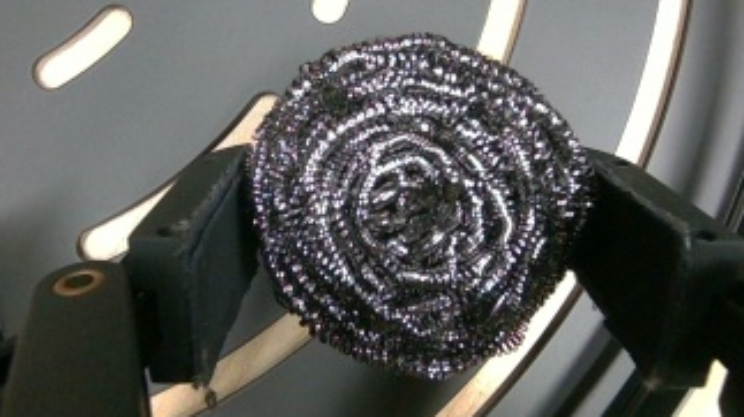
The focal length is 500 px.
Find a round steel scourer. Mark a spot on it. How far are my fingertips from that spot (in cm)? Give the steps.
Where the fingertips would meet: at (406, 180), depth ≈ 11.4 cm
Round steel scourer: at (420, 171), depth ≈ 7.6 cm
Ahead = object depth - fingertip depth = 7.6 - 11.4 = -3.8 cm
Right of the fingertips ≈ -0.1 cm
Down from the fingertips ≈ -0.4 cm
Distance = √(ahead² + right² + down²) = √((-3.8)² + (-0.1)² + (-0.4)²) = 3.8 cm
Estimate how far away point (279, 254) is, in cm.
7.8
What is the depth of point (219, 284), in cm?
7.6
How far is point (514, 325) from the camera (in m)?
0.078
